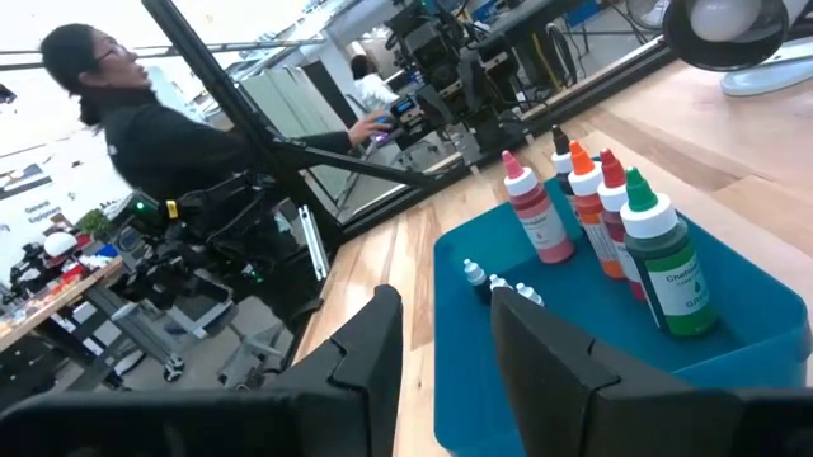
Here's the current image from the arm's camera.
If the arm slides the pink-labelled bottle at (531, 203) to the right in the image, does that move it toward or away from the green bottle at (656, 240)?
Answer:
toward
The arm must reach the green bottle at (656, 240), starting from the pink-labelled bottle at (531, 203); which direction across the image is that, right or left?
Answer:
right
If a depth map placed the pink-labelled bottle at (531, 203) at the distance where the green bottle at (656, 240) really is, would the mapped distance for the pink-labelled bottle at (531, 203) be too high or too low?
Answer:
too low
